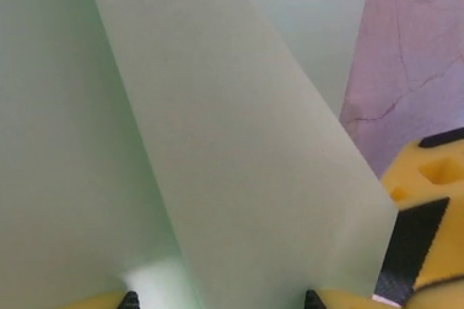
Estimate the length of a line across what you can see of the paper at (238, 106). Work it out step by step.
Real size ≈ 3.2 cm
Edge pixels: (144, 140), (309, 82)
Apparent size = √((309 − 144)² + (140 − 82)²) = 175 px
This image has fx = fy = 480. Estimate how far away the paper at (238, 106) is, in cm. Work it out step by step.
Depth = focal length × real size / apparent size = 480 × 3.2 / 175 = 8.8 cm
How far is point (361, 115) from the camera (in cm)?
13.3
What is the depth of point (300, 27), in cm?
10.3
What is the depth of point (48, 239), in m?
0.08
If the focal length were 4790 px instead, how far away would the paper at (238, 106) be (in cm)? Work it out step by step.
Depth = focal length × real size / apparent size = 4790 × 3.2 / 175 = 87.6 cm
